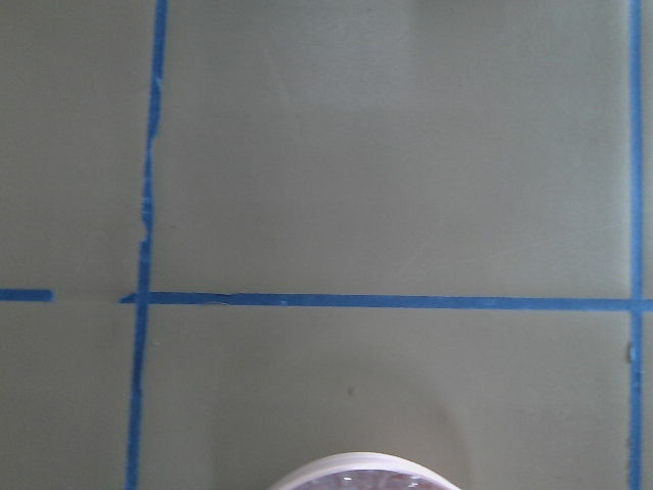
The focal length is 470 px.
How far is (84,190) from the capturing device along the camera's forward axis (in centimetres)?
38.5

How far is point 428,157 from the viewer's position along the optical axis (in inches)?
15.43

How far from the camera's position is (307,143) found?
39.0 centimetres

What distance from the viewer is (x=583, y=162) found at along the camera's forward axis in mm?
394

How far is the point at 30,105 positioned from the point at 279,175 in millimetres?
213

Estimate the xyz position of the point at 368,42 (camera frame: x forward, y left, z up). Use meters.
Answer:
(0.396, -0.034, 0.169)

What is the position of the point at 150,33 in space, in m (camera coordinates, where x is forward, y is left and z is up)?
(0.393, 0.148, 0.175)

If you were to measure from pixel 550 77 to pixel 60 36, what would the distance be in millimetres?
412

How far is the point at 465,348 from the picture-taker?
0.384 metres

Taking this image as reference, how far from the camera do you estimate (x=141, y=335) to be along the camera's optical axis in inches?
14.93

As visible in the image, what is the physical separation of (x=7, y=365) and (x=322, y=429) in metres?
0.257

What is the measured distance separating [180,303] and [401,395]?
0.194 m

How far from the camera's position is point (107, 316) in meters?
0.379

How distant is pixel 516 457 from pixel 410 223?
0.208m

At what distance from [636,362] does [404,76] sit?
30.5cm

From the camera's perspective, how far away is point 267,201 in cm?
38.7

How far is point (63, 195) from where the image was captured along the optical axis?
15.12 inches

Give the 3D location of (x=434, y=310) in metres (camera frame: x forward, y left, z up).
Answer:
(0.385, -0.087, -0.055)
